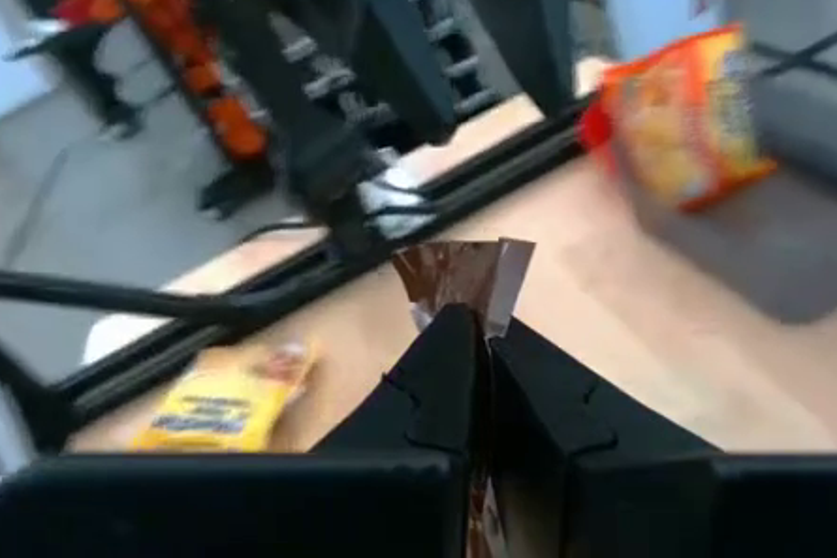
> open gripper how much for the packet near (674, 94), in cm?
Approximately 10.7 centimetres.
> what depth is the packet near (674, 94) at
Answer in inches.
Approximately 18.6 inches.
